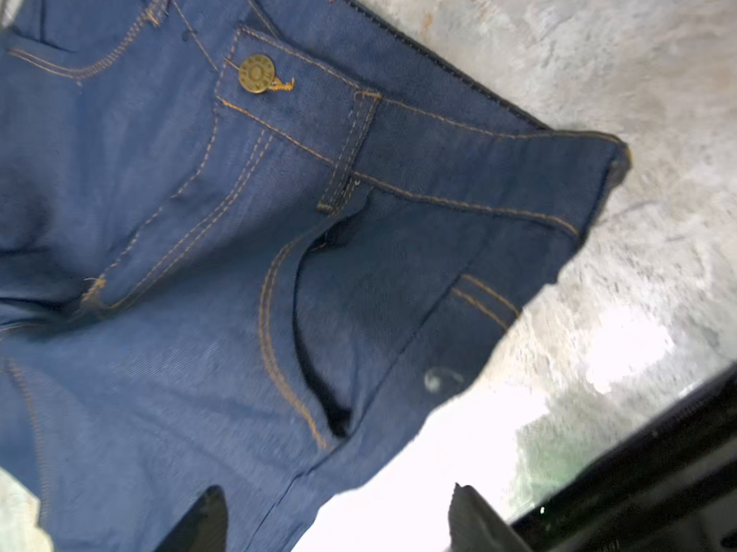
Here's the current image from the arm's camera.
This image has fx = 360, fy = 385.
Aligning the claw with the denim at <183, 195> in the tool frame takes 9.8 centimetres to the left and 4.3 centimetres up.
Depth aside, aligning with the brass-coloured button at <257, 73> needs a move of 4.3 centimetres to the left and 10.7 centimetres up.
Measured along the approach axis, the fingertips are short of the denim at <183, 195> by 17.9 centimetres.
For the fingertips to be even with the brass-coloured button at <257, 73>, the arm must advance 17.5 centimetres.
